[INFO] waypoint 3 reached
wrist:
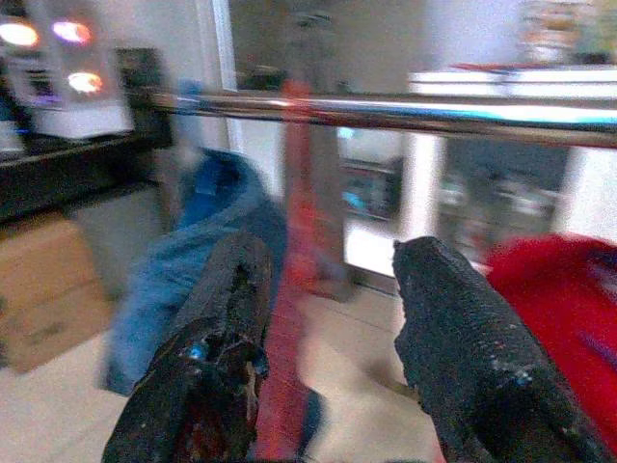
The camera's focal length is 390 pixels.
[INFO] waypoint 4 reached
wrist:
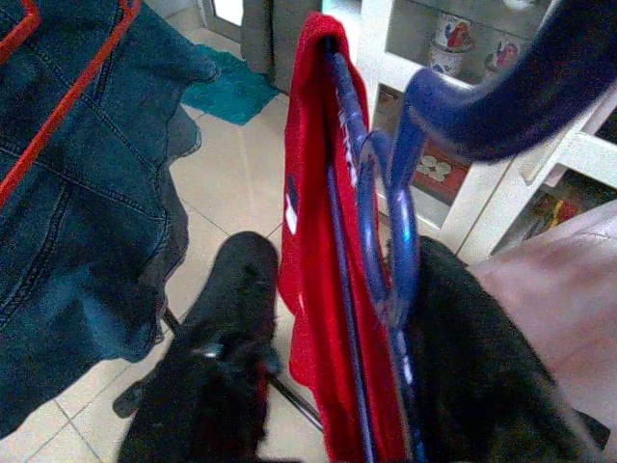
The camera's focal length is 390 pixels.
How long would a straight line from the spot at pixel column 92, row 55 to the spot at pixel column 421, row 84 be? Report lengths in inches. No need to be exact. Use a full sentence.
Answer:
The direct distance between the spot at pixel column 92, row 55 and the spot at pixel column 421, row 84 works out to 14 inches.
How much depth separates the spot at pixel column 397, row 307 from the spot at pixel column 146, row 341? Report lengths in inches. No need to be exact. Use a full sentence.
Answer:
The depth of the spot at pixel column 146, row 341 exceeds that of the spot at pixel column 397, row 307 by 11 inches.
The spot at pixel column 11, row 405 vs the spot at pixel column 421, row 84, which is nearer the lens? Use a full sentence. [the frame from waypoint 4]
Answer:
Between the spot at pixel column 11, row 405 and the spot at pixel column 421, row 84, the one more in the foreground is the spot at pixel column 421, row 84.
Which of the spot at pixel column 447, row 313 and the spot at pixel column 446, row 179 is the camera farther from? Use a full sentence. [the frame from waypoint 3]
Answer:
Comparing the spot at pixel column 446, row 179 and the spot at pixel column 447, row 313, the more distant object is the spot at pixel column 446, row 179.
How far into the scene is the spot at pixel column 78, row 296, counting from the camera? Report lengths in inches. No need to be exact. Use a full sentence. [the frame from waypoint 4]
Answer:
The image puts the spot at pixel column 78, row 296 at a depth of 13 inches.
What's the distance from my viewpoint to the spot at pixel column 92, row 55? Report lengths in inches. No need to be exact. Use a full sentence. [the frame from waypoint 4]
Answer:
As far as I can tell, the spot at pixel column 92, row 55 is 13 inches from the camera.
